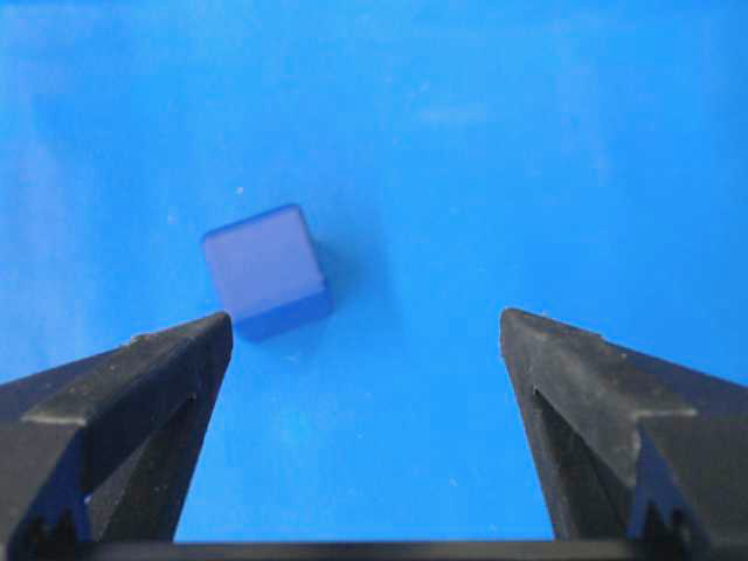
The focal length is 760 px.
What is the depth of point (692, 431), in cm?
8.4
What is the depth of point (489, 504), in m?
0.31
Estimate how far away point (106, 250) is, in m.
0.33
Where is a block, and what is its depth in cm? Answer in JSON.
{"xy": [267, 271], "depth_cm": 27.7}
